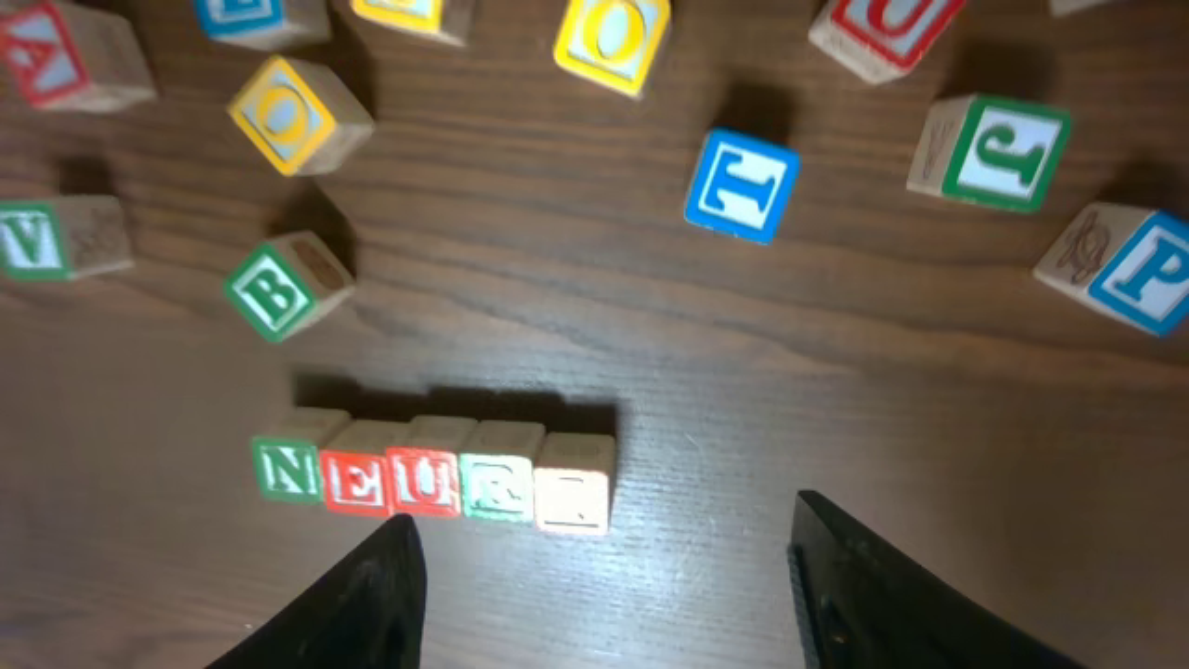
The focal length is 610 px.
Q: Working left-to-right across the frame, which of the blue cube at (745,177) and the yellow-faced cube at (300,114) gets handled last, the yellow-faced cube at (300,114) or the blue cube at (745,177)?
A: the blue cube
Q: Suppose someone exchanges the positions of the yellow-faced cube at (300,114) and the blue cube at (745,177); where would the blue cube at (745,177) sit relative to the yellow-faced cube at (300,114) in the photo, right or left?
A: left
